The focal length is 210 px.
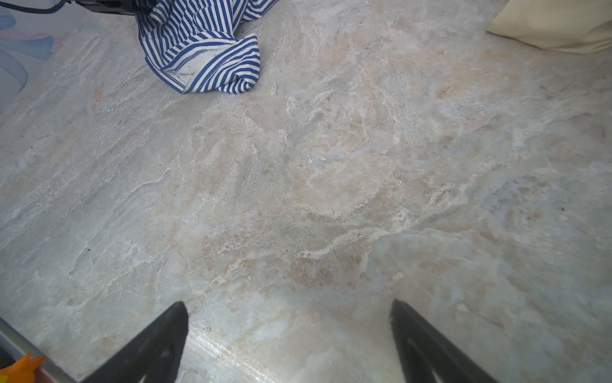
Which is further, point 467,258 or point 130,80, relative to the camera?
point 130,80

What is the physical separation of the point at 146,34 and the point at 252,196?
12.10 inches

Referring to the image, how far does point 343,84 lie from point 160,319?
0.299 metres

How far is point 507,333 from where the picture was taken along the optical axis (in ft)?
0.574

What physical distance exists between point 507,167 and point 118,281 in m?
0.443

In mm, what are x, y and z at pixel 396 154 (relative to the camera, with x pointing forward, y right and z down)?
(243, 118, -38)

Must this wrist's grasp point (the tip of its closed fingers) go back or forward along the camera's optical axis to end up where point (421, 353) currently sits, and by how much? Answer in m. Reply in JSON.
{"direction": "back", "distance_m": 0.028}

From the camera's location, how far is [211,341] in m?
0.212

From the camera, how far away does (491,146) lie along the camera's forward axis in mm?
228

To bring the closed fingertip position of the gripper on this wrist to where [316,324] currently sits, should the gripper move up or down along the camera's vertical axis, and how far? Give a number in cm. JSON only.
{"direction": "down", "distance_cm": 6.7}

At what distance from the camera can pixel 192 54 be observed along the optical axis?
1.033 ft

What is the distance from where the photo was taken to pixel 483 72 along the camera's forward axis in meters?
0.258

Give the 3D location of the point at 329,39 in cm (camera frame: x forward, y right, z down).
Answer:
(32.2, 5.6, -21.2)

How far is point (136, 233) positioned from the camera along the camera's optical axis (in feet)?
0.886

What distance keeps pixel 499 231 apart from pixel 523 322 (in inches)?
2.75

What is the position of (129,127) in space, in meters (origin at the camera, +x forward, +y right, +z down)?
(0.337, -0.256, -0.093)

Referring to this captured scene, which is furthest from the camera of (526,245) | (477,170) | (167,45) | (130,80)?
(130,80)

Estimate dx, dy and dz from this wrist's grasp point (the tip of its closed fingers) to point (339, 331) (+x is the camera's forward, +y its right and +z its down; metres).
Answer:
(0.101, 0.044, 0.070)

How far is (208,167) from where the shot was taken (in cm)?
28.4

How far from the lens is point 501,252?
19.4cm

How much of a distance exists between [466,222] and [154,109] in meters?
0.435

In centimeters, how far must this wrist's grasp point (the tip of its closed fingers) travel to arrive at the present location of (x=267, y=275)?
13.6

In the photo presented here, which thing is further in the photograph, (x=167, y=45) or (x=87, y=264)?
(x=167, y=45)

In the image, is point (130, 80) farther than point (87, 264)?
Yes

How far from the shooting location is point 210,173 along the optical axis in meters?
0.280

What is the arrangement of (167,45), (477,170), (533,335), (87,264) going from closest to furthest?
1. (533,335)
2. (477,170)
3. (87,264)
4. (167,45)

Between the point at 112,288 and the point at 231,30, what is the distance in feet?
1.207
